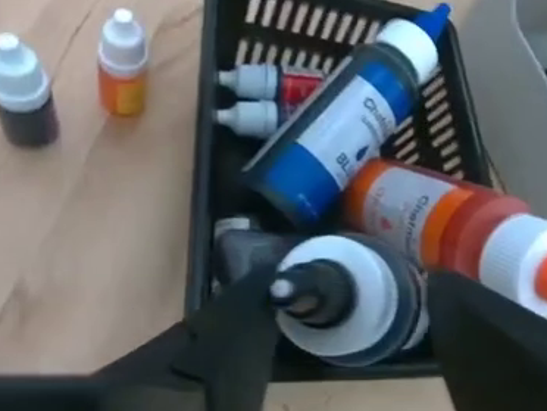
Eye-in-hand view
how much do we shift the wrist sideways to center the fingers on the black nozzle near (344, 299) left: 0.5 cm
